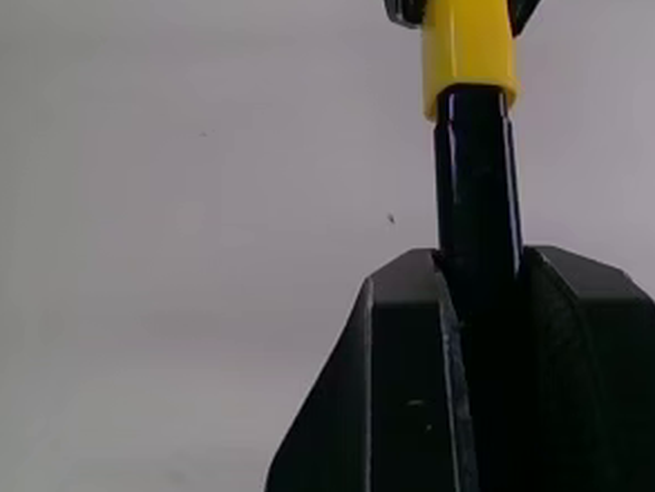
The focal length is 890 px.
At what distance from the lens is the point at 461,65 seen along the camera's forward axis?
101mm

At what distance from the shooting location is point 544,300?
0.280 ft

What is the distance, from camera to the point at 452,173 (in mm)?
97

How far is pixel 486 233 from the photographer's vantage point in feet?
0.307

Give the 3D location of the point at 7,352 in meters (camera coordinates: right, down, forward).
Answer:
(-0.068, 0.023, 0.191)

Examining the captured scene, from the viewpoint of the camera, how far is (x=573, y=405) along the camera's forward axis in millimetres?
71

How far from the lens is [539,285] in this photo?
87 mm

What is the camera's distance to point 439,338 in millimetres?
73

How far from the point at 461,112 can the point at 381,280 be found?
2.3 cm

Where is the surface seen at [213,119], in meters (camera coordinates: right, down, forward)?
(-0.030, -0.033, 0.234)

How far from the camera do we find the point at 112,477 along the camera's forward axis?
185 mm

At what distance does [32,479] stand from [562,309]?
13.7 cm

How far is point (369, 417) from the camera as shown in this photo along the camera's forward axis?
6.5 centimetres

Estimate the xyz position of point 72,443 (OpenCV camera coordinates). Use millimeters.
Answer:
(-53, 41, 186)
